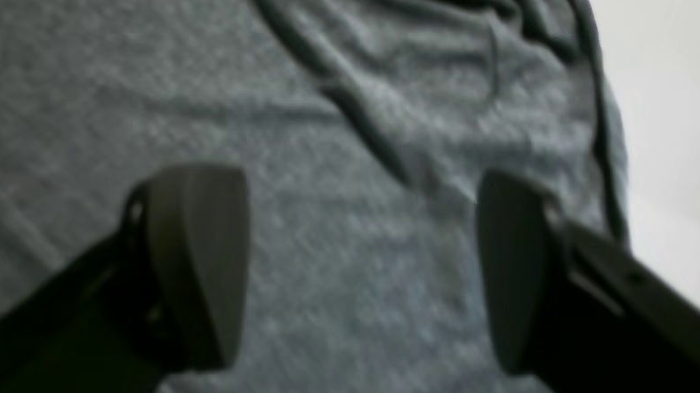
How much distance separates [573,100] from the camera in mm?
279

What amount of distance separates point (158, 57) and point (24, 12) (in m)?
0.049

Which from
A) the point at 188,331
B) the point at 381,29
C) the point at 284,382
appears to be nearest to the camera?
the point at 188,331

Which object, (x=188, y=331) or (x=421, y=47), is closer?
(x=188, y=331)

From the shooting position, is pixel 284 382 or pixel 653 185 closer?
pixel 284 382

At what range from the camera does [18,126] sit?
7.23 inches

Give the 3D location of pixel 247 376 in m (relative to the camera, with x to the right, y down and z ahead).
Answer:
(-0.040, 0.072, 0.189)

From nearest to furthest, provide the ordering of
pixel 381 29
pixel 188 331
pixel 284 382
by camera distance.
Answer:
pixel 188 331 < pixel 284 382 < pixel 381 29

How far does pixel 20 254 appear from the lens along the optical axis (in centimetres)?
17.3

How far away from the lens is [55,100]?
190 mm

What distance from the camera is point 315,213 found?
0.213 meters

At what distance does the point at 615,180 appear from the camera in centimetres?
27.3

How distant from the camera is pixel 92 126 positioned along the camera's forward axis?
192 mm

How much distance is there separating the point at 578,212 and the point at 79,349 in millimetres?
255

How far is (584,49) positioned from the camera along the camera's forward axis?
0.289 metres

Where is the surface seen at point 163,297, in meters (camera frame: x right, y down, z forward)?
(-0.030, 0.017, 0.079)

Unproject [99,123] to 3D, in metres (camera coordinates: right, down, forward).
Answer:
(-0.096, -0.028, 0.193)

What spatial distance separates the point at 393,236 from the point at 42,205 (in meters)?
0.139

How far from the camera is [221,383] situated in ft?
0.606

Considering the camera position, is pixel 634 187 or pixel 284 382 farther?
pixel 634 187

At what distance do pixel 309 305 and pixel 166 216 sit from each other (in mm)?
134

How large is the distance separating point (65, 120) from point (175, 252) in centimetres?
14.2

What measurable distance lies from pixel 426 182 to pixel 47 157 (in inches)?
6.16
